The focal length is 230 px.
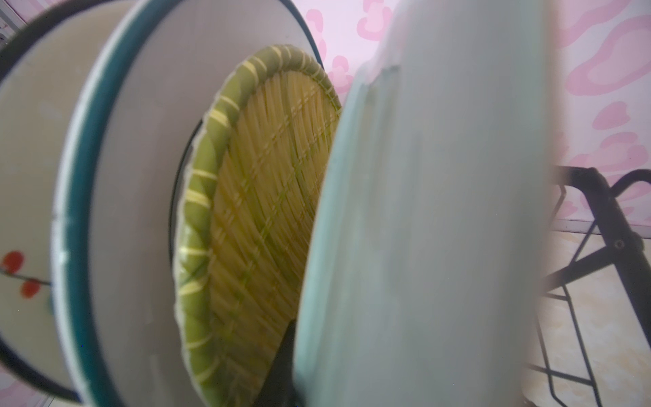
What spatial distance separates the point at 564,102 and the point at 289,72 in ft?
1.217

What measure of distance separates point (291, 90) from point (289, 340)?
9.5 cm

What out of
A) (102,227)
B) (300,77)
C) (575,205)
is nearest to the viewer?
(102,227)

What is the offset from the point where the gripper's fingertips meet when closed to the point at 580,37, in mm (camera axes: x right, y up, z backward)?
(269, 208, -137)

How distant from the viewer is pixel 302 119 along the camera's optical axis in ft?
0.380

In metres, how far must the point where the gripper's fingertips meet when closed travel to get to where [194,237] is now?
0.064

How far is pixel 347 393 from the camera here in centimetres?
6.0

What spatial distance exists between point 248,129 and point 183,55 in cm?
2.5

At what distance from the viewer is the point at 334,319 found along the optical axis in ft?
0.268

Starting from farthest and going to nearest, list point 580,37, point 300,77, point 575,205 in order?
point 575,205 → point 580,37 → point 300,77

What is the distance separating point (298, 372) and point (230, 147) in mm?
66

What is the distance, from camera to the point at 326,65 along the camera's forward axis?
307 millimetres

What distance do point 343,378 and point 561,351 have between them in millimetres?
410

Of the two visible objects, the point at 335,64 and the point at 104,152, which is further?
the point at 335,64

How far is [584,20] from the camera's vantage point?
0.221 m

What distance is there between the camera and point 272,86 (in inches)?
3.53

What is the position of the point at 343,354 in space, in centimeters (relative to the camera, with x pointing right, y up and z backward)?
(0.9, -4.6, -7.4)

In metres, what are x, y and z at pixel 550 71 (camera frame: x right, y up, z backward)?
(0.281, 0.148, -0.272)

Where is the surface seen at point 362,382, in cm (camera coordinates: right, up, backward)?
(1.4, -5.1, -6.9)

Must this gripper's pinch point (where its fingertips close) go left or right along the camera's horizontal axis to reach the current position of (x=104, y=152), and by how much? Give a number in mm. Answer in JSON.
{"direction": "left", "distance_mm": 43}

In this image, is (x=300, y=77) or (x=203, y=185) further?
(x=300, y=77)

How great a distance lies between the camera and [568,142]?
1.009 feet

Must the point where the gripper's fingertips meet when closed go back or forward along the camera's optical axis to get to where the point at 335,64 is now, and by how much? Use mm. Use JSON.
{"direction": "forward", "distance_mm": 211}

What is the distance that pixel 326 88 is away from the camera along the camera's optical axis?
0.142 meters

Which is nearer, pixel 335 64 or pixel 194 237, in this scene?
pixel 194 237

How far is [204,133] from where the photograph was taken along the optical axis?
62 millimetres
